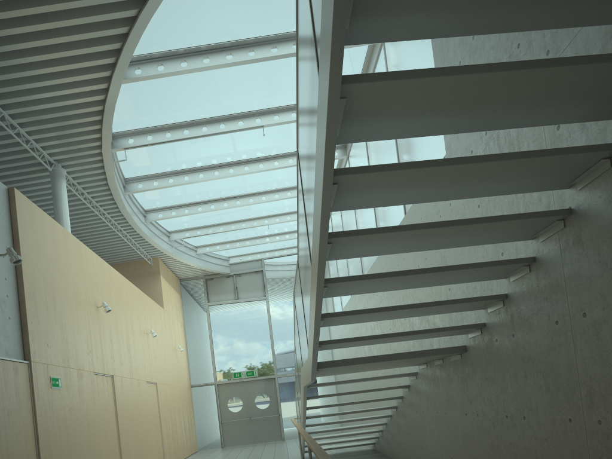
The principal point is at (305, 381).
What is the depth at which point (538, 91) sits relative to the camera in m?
2.26

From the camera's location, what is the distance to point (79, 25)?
529 centimetres

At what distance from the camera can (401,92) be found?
215cm

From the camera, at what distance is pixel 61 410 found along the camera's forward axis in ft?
21.4

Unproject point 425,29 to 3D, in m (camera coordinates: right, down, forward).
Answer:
(0.48, -1.40, 2.02)

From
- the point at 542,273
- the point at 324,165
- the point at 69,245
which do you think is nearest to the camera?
the point at 324,165

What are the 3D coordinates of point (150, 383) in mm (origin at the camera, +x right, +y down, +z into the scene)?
(-3494, 56, 11439)

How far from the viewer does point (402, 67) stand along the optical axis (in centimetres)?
611

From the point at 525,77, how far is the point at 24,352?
5.69m

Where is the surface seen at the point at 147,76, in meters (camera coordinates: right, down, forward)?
(-2.06, -3.95, 6.58)

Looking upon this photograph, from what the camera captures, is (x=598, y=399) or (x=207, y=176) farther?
(x=207, y=176)

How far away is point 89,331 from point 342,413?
4.18 metres

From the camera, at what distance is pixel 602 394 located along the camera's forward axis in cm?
299

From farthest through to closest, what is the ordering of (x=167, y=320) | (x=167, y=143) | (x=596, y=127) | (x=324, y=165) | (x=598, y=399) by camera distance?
1. (x=167, y=320)
2. (x=167, y=143)
3. (x=598, y=399)
4. (x=596, y=127)
5. (x=324, y=165)

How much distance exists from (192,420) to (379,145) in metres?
10.8

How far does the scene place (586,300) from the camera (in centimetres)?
305

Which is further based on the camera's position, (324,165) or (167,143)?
(167,143)

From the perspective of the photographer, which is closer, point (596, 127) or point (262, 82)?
point (596, 127)

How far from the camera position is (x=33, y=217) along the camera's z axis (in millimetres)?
6388

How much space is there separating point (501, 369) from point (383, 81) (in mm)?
2844

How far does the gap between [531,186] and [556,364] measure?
1192 mm

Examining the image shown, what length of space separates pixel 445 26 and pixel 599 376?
2.07 meters

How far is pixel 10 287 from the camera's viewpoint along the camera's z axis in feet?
18.9
